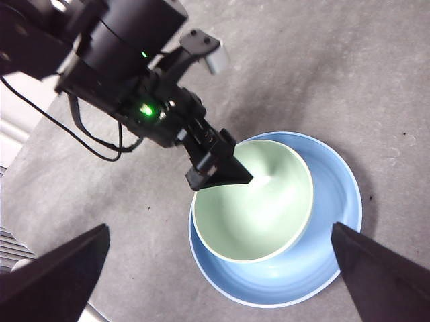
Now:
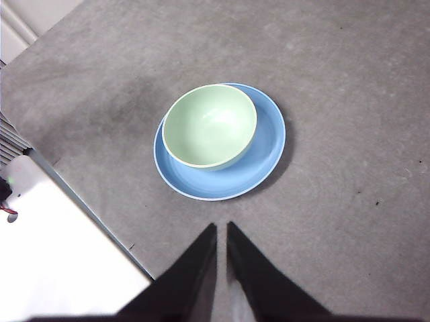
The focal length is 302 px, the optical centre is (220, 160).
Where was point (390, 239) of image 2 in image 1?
[399, 236]
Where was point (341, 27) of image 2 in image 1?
[281, 30]
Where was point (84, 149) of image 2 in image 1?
[71, 235]
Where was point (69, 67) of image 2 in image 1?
[50, 161]
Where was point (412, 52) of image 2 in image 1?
[358, 24]
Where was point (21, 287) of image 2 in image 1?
out of view
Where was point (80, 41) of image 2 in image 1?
[57, 133]
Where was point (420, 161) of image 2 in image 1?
[404, 133]
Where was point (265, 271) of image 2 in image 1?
on the gripper
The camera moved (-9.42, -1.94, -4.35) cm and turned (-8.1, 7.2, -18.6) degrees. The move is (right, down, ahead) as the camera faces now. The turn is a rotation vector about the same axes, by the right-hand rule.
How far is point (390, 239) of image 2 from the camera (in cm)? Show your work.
In image 1: (399, 236)
Lens distortion: small
With the camera's turn undone = (399, 236) rotated by (8.1, -7.2, 18.6) degrees = (323, 232)
Shift in x = 323 − 390 = -67 px
Pixels from centre = 323 − 220 = 103 px
Depth = (focal length × move right − pixels from centre × move ahead) / shift = (302 × (-9.42) − 103 × (-4.35)) / (-67) = (-2844.84 − (-448.05)) / (-67) = -2396.79 / (-67) = 35.8 cm
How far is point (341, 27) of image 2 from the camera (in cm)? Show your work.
In image 1: (281, 30)
Lens distortion: small
With the camera's turn undone = (281, 30) rotated by (8.1, -7.2, 18.6) degrees = (292, 3)
Shift in x = 292 − 341 = -49 px
Pixels from centre = 292 − 220 = 72 px
Depth = (focal length × move right − pixels from centre × move ahead) / shift = (302 × (-9.42) − 72 × (-4.35)) / (-49) = (-2844.84 − (-313.2)) / (-49) = -2531.64 / (-49) = 51.7 cm
